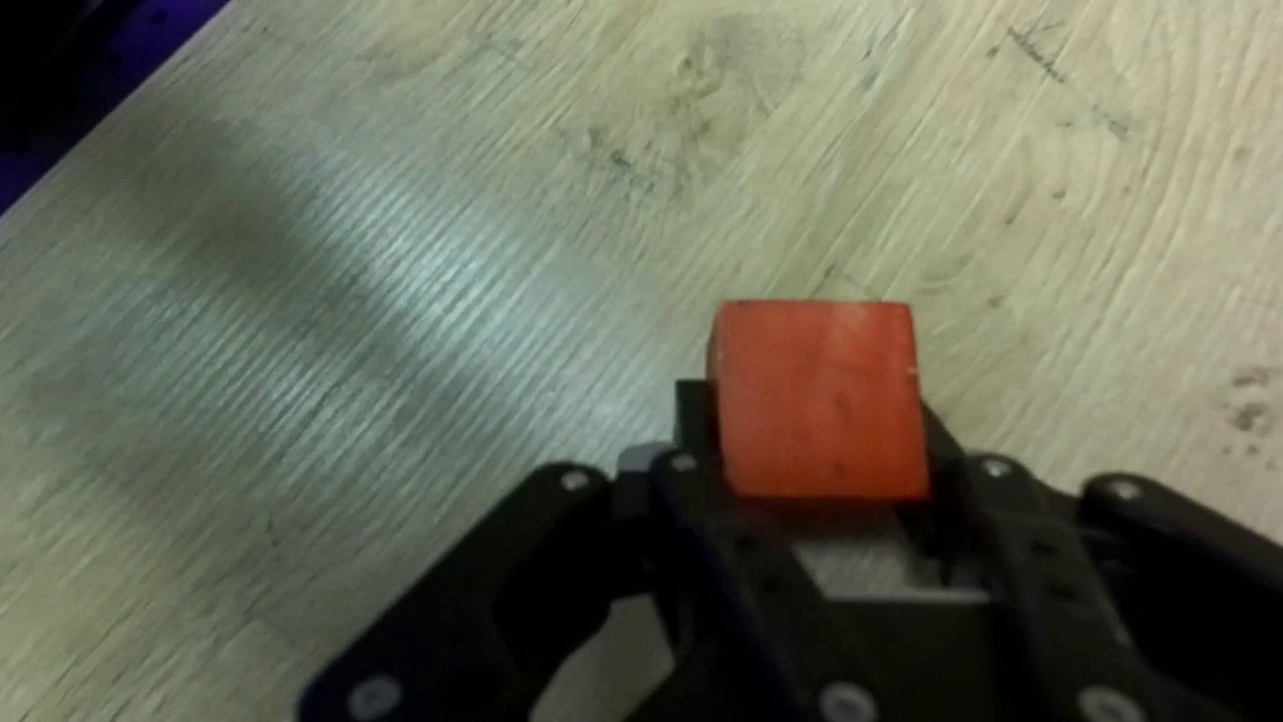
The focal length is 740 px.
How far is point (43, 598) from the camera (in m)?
0.19
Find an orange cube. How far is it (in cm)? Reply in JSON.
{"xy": [823, 400], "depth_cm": 14.1}
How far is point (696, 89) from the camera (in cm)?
22.0
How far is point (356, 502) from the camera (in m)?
0.19
